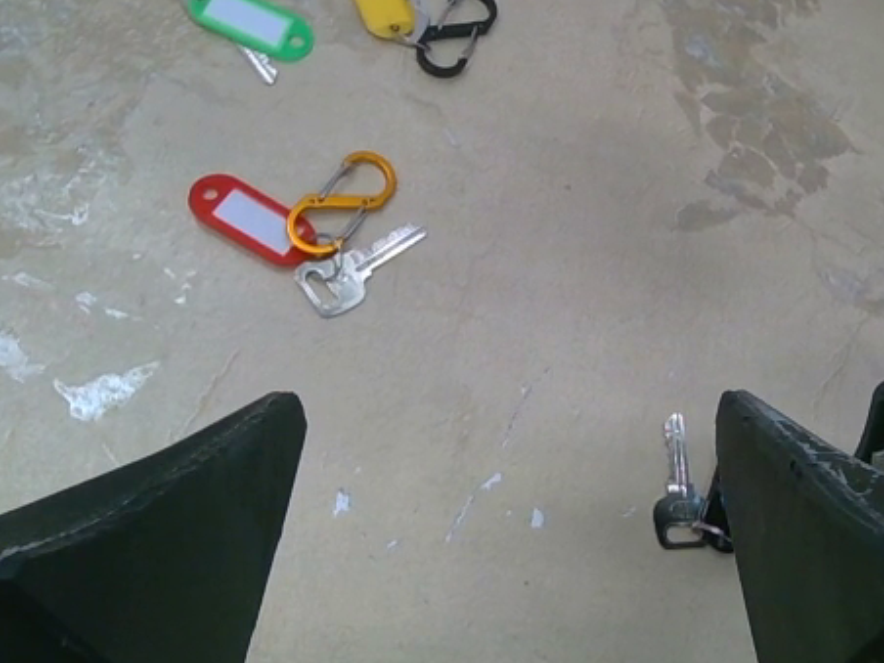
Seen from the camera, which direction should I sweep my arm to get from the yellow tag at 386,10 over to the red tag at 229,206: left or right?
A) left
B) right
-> A
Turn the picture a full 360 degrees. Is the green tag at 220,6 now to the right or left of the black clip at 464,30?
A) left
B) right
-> A
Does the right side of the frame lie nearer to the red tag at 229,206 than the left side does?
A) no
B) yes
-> A
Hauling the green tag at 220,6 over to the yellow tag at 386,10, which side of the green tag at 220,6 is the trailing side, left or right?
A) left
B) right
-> A
